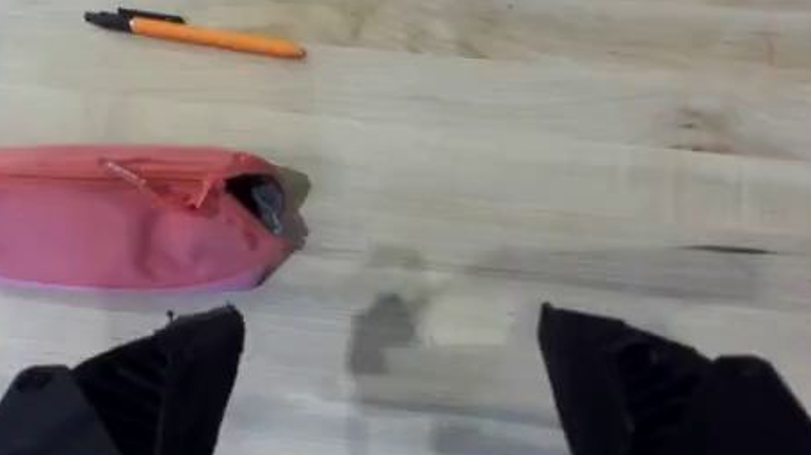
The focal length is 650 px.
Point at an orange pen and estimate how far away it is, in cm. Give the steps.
Pixel: (143, 22)
Edge pixels: (86, 13), (303, 49)
Size in the image = sqrt((303 - 86)^2 + (49 - 13)^2) = 220 px
True size ≈ 14.6 cm
Distance = focal length * true size / size in the image = 650 * 14.6 / 220 = 43.1 cm
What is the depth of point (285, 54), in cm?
41.5
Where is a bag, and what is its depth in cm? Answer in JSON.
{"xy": [61, 215], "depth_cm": 34.8}
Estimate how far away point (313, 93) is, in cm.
41.8
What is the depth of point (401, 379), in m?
0.41
